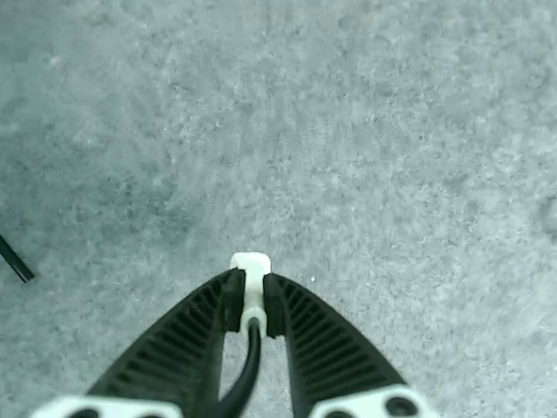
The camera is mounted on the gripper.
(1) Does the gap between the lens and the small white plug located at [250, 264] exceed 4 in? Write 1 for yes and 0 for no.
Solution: 1
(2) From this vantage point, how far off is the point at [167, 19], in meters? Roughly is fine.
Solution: 0.18 m.
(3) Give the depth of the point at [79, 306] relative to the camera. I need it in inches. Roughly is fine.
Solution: 7 in.
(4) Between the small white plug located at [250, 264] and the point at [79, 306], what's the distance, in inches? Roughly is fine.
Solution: 4 in.
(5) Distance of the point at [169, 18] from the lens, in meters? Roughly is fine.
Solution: 0.18 m.
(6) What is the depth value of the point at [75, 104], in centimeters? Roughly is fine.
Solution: 18 cm.
